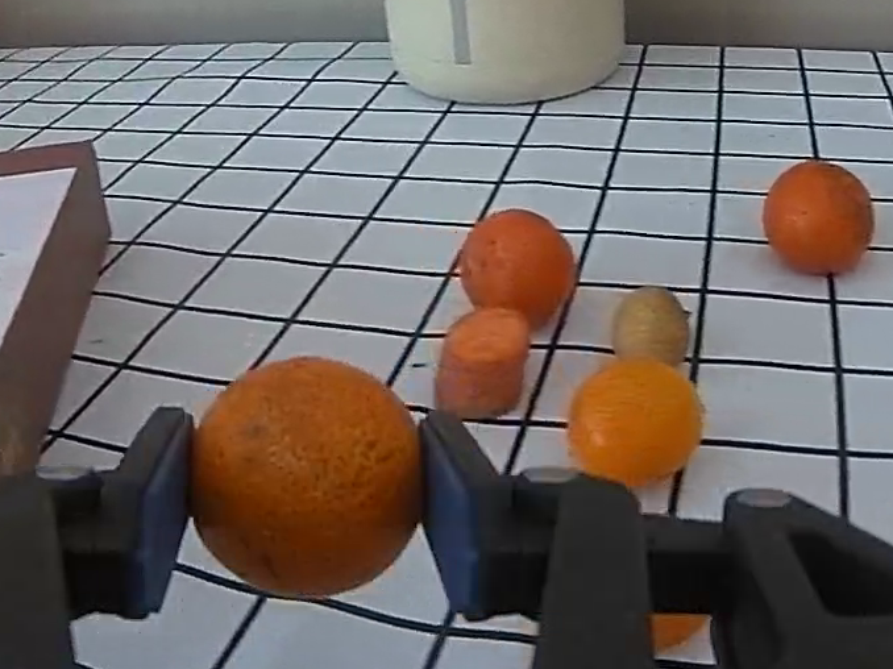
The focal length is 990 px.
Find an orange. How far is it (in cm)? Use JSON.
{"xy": [304, 456], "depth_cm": 12.2}
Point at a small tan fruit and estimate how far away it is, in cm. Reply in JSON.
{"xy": [648, 325], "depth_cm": 27.6}
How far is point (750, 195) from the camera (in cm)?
37.7
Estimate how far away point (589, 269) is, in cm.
34.8
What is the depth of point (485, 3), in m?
0.474
